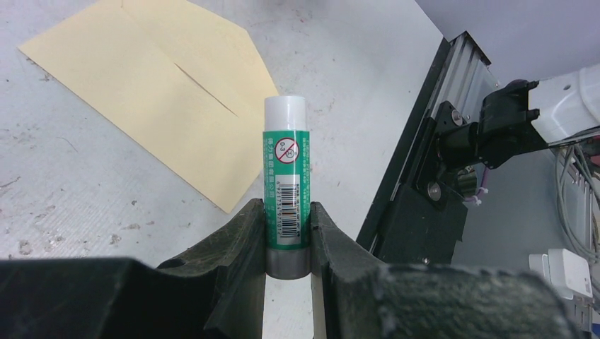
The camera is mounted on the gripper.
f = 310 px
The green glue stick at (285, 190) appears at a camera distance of 5 inches.
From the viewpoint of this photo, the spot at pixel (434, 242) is 17 inches away.
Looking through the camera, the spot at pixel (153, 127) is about 11 inches away.
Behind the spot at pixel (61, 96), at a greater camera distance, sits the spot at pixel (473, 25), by 14 inches.
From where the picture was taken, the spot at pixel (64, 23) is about 10 inches away.
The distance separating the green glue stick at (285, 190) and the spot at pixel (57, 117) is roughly 9 inches.
